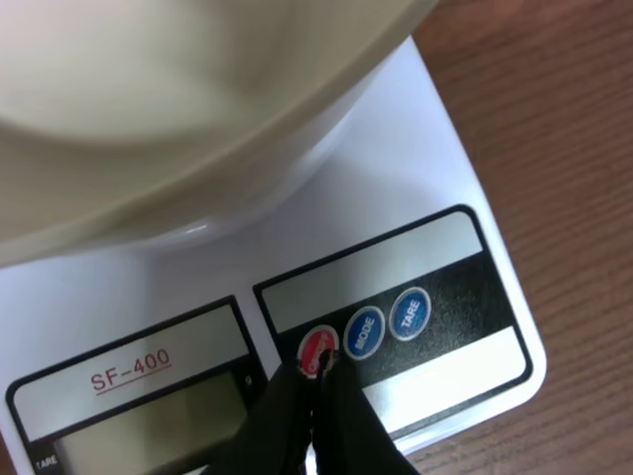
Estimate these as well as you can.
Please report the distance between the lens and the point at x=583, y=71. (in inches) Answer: 6.0 inches
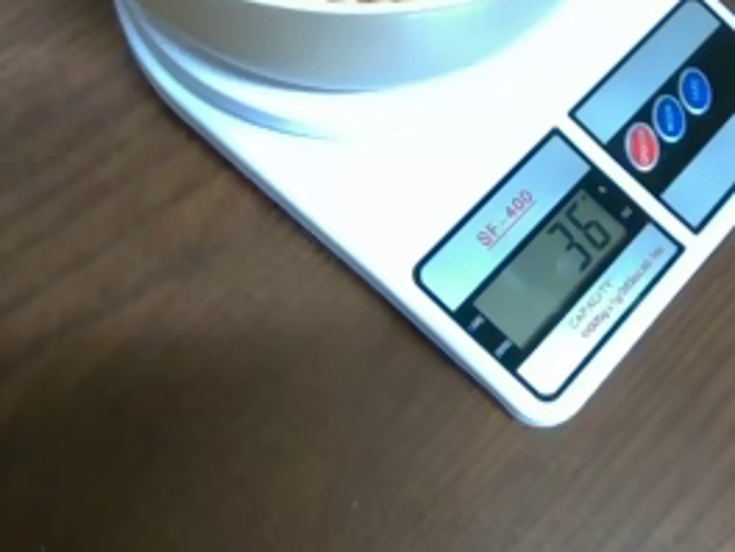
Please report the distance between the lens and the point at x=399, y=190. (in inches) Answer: 10.6 inches
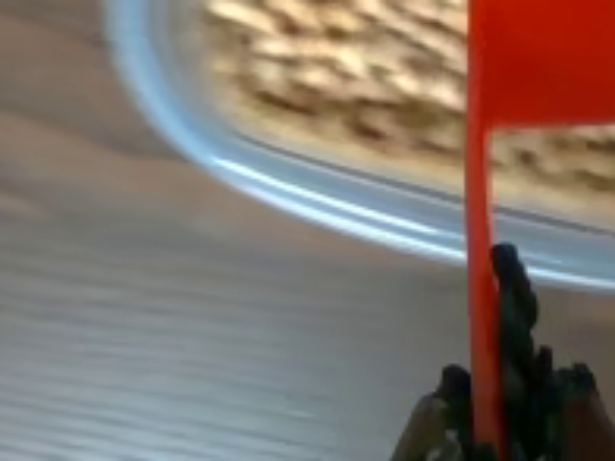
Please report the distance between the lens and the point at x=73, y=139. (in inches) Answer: 11.2 inches
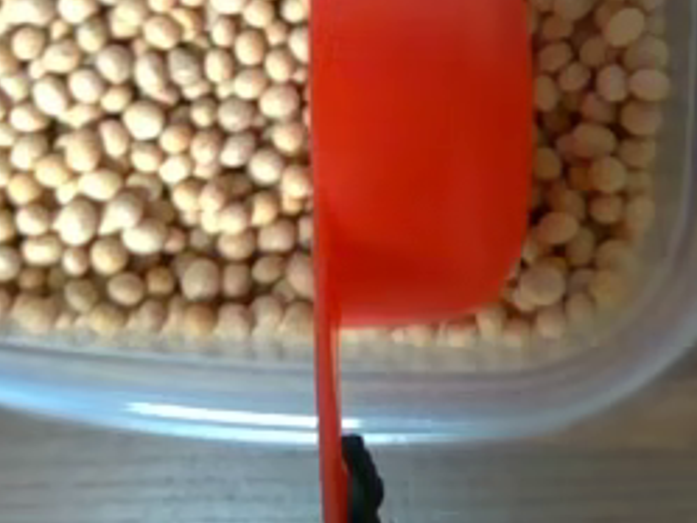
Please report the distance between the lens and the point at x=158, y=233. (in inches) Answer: 6.6 inches
